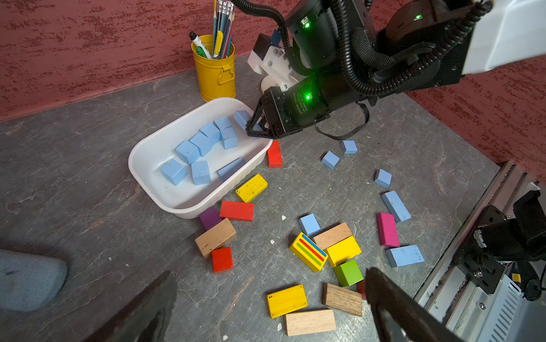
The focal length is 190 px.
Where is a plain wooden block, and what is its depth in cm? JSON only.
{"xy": [310, 322], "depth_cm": 28.4}
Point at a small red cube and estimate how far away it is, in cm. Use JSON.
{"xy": [222, 260], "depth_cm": 29.5}
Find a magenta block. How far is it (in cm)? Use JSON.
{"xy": [385, 219], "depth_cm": 38.3}
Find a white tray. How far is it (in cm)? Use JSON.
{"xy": [184, 200], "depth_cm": 36.0}
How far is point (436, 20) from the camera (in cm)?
16.2
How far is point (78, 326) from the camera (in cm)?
25.8
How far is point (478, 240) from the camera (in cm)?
38.8
